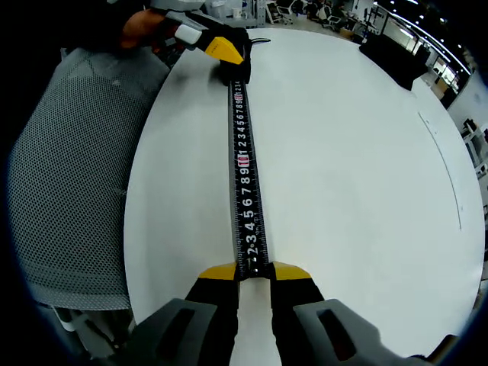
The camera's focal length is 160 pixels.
> Ignore everything else; how wide is the black tape measure at <248, 220>, in centimeters? No need to be exact. Leave out the unit.
2
